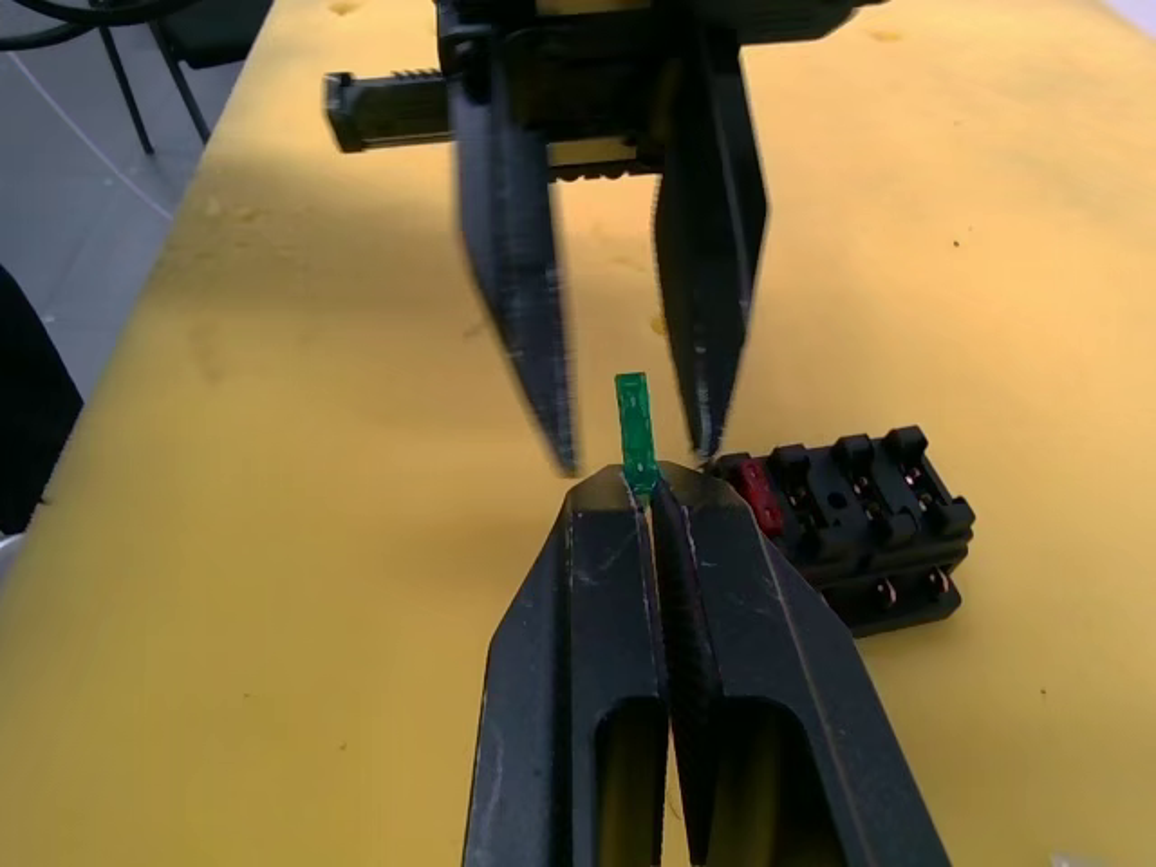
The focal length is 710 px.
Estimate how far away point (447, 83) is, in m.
0.125
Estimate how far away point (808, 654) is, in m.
0.065
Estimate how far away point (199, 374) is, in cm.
22.3
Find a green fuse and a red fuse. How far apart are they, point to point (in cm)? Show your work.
Green fuse: pixel (640, 468), depth ~ 9.7 cm
Red fuse: pixel (748, 470), depth ~ 17.3 cm
Offset in the image plane ~ 3.3 cm
Depth offset = 17.3 - 9.7 = 7.6 cm
Total distance = sqrt(offset in the image plane**2 + depth offset**2) = sqrt(3.3**2 + 7.6**2) = 8.3 cm
